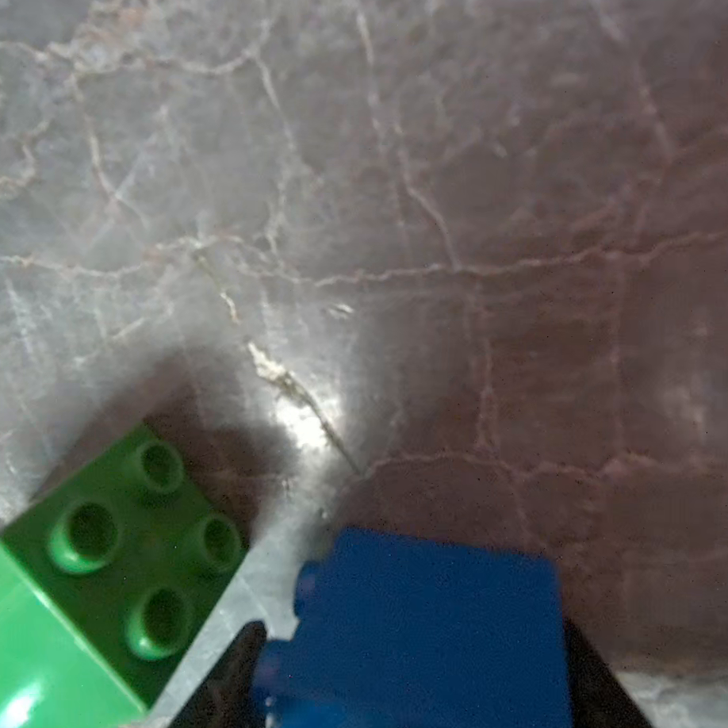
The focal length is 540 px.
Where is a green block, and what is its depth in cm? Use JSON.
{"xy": [78, 596], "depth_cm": 7.5}
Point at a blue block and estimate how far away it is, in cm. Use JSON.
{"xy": [423, 646], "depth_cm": 7.7}
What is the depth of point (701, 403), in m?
0.078
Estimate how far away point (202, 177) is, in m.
0.081
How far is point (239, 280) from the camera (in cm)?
8.6
